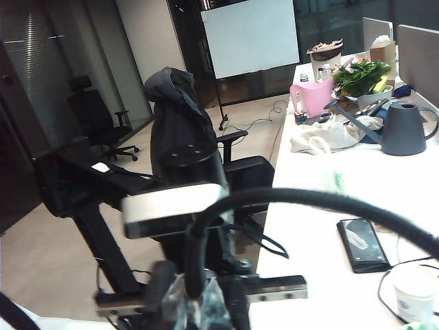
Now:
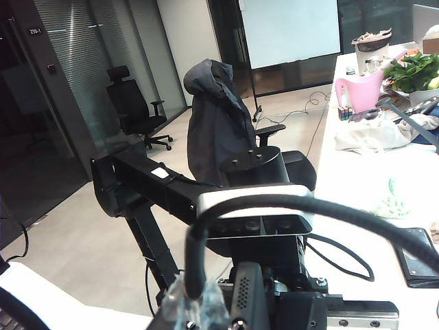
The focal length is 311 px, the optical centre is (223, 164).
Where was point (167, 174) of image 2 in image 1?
[107, 168]
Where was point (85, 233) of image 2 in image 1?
[46, 249]
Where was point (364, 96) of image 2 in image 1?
[317, 101]
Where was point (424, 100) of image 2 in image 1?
[371, 103]
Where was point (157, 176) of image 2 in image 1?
[97, 170]
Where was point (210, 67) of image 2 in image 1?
[169, 75]
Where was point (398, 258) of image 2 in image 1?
[345, 246]
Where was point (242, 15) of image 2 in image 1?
[205, 26]
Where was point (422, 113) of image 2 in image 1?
[369, 114]
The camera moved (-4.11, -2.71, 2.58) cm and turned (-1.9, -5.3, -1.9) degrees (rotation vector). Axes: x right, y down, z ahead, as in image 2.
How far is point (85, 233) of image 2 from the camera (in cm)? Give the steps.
Same point in image 1: (46, 249)
Lens distortion: small
Without the rotation = (46, 249) rotated by (1.9, 5.3, 1.9) degrees = (81, 229)
Parallax in x = 81 - 85 = -4 px, too small to triangulate
Depth by eye: about 281.7 cm
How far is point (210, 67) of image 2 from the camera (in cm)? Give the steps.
Same point in image 1: (169, 75)
Lens distortion: small
Without the rotation = (169, 75) rotated by (1.9, 5.3, 1.9) degrees = (201, 64)
Parallax in x = 201 - 210 = -9 px, too small to triangulate
Depth by eye: about 162.6 cm
